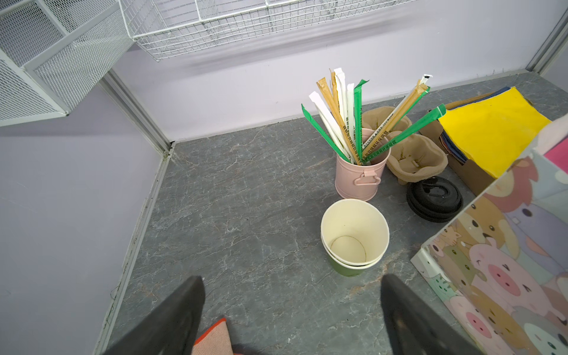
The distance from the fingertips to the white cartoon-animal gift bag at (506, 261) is 23.0 cm.
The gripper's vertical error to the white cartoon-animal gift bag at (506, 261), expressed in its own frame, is 6.5 cm down.
